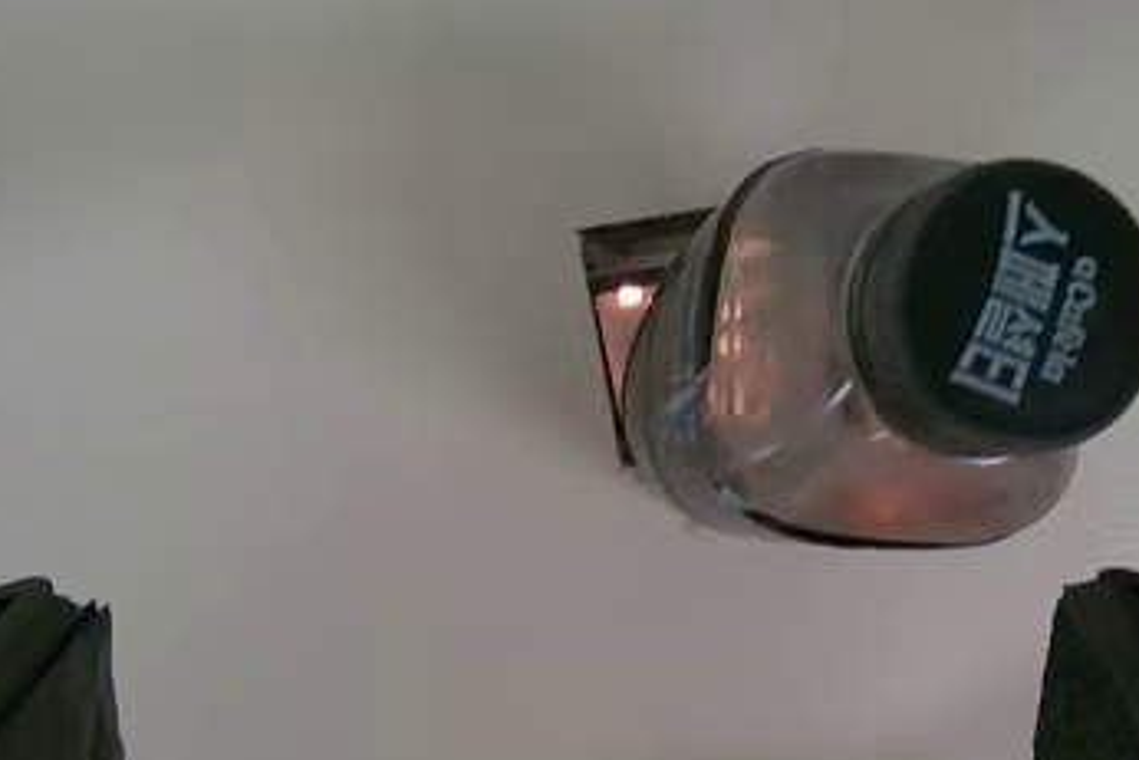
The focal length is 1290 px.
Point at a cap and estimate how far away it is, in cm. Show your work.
Position in the image: (1005, 304)
Opposite edges: (1005, 162), (1005, 452)
Apparent span = 452 - 162 = 290 px
Actual span ≈ 3.8 cm
Depth = focal length * actual span / apparent span = 1290 * 3.8 / 290 = 16.9 cm
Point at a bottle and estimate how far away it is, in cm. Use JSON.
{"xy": [880, 353], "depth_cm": 17.2}
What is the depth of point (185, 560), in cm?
30.6
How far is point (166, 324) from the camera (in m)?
0.30
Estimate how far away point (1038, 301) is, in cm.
17.0
